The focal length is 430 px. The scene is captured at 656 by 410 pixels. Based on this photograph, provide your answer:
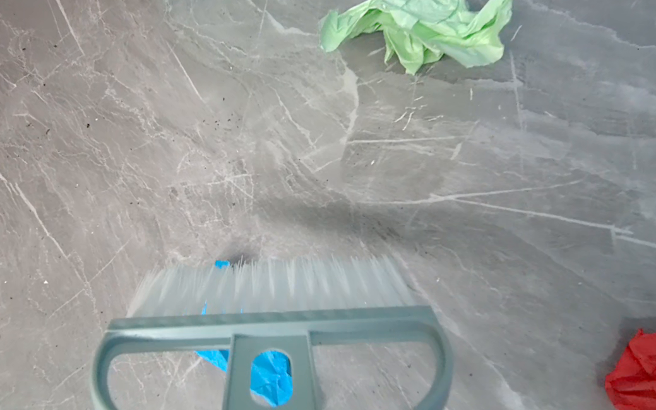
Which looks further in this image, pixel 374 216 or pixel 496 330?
pixel 374 216

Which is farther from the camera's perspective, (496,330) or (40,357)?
(40,357)

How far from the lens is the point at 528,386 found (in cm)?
22.7

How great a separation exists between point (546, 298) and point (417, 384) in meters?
0.079

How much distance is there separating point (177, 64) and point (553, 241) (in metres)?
0.276

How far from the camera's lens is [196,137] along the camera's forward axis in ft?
0.978

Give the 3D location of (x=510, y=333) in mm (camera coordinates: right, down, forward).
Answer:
(93, 63, 236)

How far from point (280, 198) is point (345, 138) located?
56mm

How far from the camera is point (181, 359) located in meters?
0.251

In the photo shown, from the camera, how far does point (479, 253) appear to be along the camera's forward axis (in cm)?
24.9

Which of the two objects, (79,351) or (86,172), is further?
(86,172)

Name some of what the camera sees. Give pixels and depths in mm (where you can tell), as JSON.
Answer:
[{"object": "pale green scrap", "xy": [420, 26], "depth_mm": 250}, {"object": "bright blue scrap", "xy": [272, 376]}, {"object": "teal brush", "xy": [272, 328], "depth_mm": 118}]

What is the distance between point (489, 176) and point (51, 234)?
30.0 centimetres

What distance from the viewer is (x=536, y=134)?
0.266 meters

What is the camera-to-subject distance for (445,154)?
0.270m

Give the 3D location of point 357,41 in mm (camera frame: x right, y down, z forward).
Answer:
(18, -107, 302)

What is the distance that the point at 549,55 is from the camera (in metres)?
0.280

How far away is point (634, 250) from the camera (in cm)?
24.1
